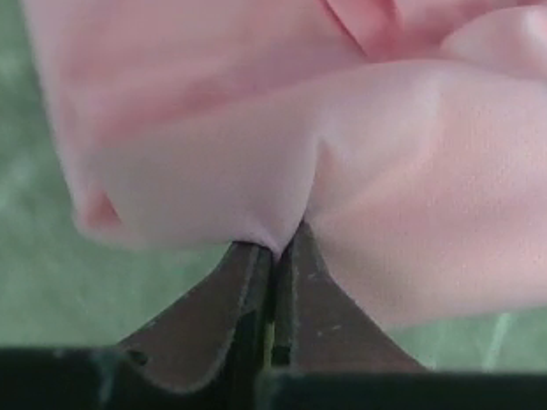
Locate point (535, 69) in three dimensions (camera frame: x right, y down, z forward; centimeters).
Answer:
(7.3, -3.8, 18.6)

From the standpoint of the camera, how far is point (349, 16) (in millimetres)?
257

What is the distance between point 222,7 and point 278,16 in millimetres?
22

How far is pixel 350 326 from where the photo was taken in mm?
88

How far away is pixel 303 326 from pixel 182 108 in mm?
159

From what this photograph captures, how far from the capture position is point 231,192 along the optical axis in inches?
5.82

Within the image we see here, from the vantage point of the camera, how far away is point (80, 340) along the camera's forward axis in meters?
0.255

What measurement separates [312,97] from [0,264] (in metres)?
0.135

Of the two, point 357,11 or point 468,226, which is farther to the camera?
point 357,11

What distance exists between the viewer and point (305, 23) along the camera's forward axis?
0.253 meters

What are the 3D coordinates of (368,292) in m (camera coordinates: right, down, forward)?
(0.023, 0.021, 0.168)

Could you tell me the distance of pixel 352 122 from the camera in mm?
154

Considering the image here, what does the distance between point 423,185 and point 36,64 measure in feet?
0.423

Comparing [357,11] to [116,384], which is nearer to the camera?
[116,384]

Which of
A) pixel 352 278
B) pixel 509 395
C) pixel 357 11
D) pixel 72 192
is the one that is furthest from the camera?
pixel 357 11

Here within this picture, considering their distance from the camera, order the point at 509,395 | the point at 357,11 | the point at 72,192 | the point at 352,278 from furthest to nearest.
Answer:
the point at 357,11
the point at 72,192
the point at 352,278
the point at 509,395

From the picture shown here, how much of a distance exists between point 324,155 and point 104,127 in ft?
0.335

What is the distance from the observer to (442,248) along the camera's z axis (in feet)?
0.559

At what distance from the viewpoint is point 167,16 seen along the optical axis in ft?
0.763

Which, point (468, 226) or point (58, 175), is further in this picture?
point (58, 175)

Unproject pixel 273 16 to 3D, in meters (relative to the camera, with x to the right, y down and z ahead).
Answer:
(0.000, -0.069, 0.248)

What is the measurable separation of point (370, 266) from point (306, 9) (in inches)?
4.84

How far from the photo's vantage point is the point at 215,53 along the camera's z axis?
9.51 inches
